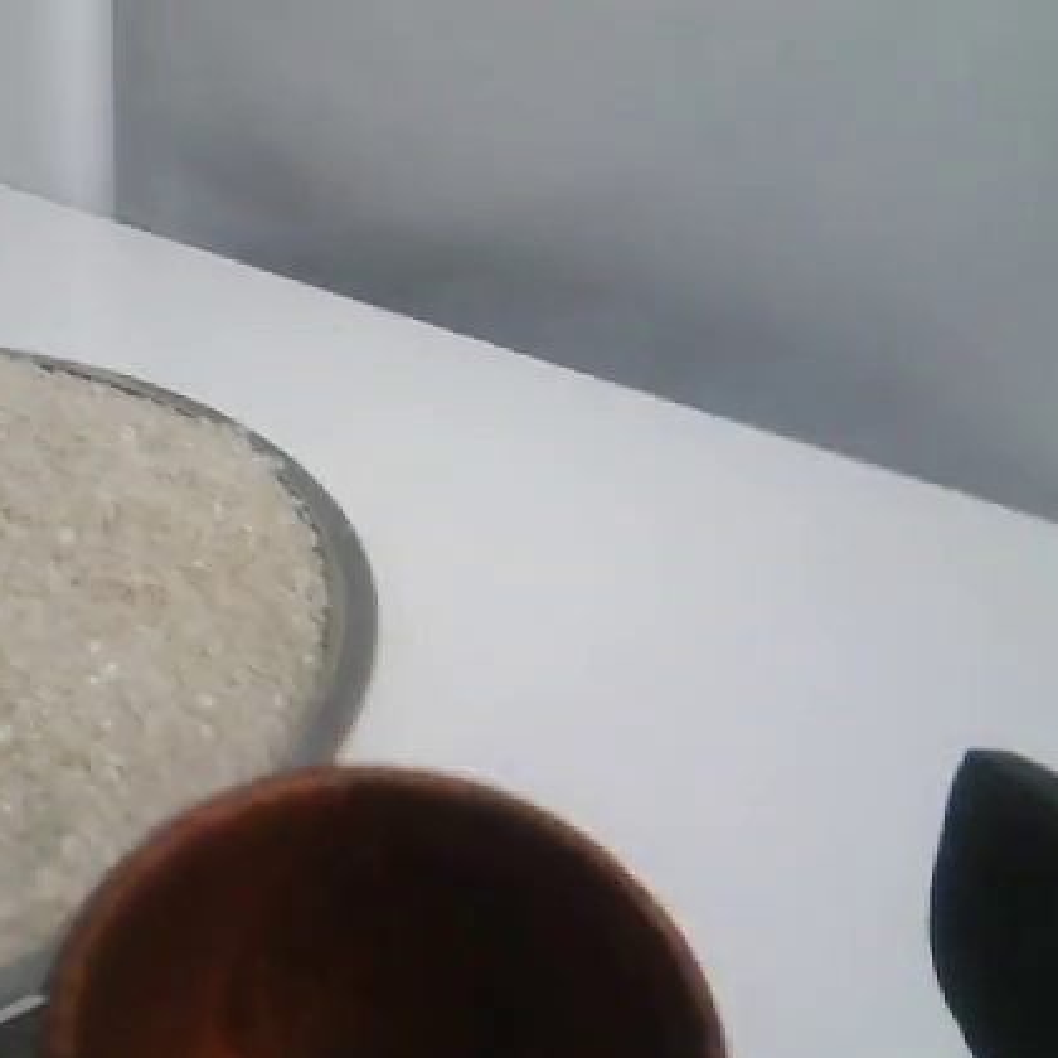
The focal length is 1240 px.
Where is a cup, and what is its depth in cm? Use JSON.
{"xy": [358, 988], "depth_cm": 15.6}
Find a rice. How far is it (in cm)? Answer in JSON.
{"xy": [6, 568], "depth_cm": 27.7}
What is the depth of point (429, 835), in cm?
14.8
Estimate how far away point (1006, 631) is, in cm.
34.4
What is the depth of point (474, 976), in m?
0.153
